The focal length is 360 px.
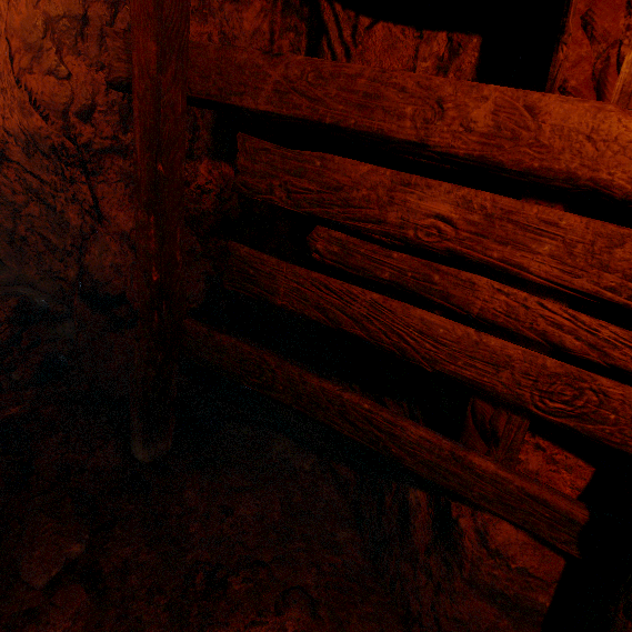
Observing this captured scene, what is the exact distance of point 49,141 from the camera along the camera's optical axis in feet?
9.04

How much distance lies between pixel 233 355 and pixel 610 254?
1.71 metres

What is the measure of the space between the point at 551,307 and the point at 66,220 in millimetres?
3792

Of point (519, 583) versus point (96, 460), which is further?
point (96, 460)

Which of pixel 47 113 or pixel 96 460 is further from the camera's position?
pixel 47 113

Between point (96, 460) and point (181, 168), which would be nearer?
point (181, 168)

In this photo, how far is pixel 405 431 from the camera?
1.62m

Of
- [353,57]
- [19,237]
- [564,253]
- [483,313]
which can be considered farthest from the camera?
[19,237]

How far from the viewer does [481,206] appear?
125 centimetres

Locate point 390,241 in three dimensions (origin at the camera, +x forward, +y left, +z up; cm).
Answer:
(195, -41, 41)

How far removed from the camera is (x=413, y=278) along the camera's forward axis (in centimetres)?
144

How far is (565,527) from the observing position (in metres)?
1.40

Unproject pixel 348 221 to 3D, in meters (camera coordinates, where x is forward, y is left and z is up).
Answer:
(1.50, -0.14, 0.39)

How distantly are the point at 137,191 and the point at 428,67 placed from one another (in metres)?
1.45

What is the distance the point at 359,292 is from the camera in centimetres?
156

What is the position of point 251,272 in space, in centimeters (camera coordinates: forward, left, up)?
(180, 32, 22)

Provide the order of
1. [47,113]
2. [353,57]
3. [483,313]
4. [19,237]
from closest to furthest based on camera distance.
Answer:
[483,313]
[353,57]
[47,113]
[19,237]

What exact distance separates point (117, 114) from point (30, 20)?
0.85 meters

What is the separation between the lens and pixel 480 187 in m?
1.58

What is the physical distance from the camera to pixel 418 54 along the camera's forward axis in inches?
63.6

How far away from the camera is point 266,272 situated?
1764mm

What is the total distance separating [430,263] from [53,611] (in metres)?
2.29

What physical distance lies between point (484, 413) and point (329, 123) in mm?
1368
